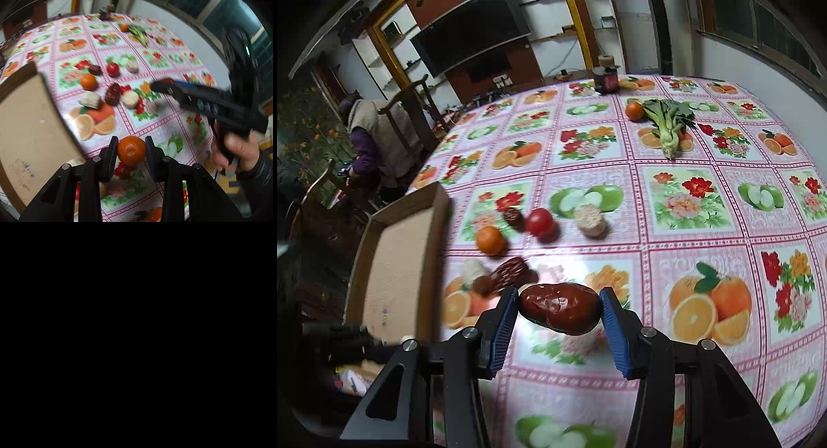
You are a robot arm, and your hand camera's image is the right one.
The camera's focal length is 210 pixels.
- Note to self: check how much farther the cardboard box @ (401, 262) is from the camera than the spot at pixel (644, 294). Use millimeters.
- Roughly 102 mm.
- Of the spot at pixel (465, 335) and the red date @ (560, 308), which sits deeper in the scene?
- It would be the red date @ (560, 308).
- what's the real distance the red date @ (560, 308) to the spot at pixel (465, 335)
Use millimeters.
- roughly 50 mm
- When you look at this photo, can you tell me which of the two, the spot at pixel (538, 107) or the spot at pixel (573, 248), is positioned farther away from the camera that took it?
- It's the spot at pixel (538, 107).
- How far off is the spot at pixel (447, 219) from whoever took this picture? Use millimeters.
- The camera is 299 mm from the spot at pixel (447, 219).
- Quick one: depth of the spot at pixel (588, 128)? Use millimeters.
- I'd say 325 mm.
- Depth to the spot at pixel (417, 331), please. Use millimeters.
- The camera is 175 mm from the spot at pixel (417, 331).
